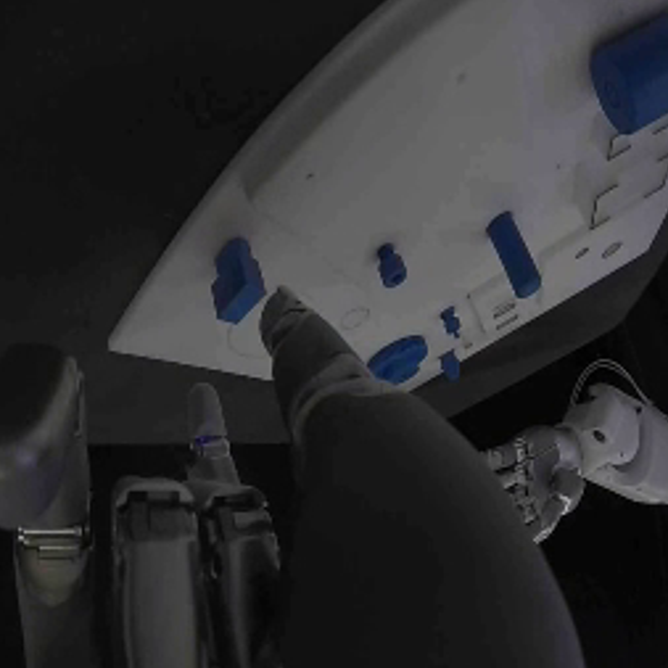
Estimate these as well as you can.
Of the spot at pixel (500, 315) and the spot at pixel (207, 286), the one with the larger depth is the spot at pixel (500, 315).
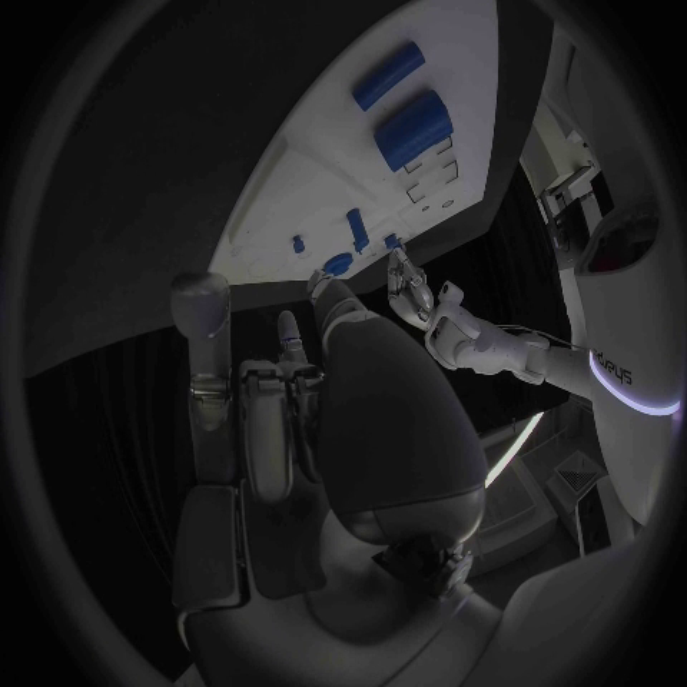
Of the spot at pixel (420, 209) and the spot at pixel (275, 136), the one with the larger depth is the spot at pixel (420, 209).
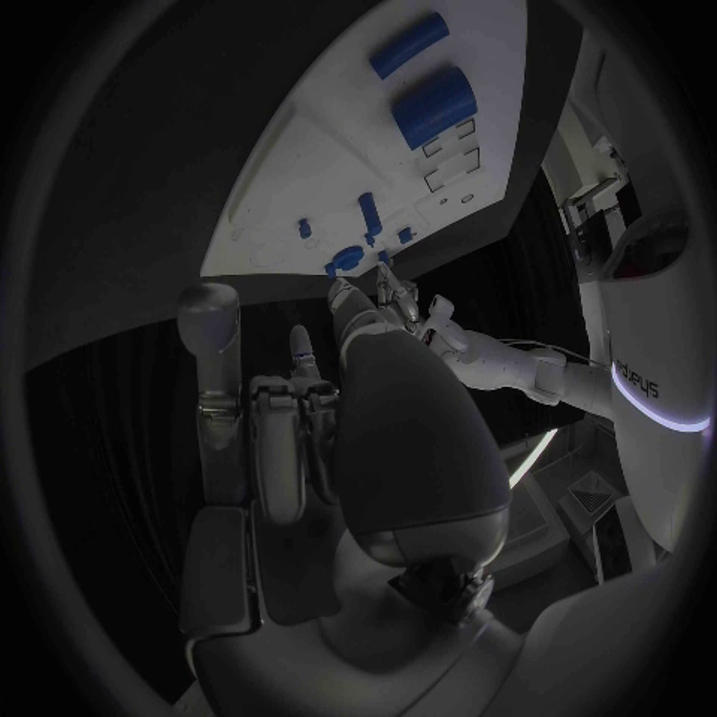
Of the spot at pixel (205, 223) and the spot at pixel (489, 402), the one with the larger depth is the spot at pixel (489, 402).
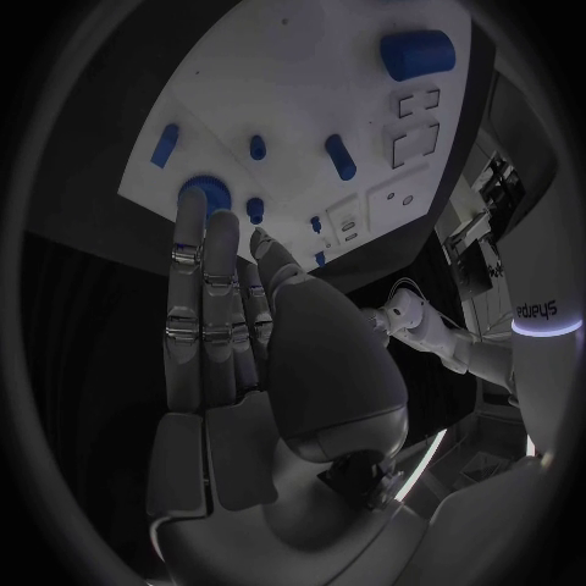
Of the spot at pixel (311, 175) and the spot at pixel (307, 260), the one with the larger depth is the spot at pixel (307, 260).
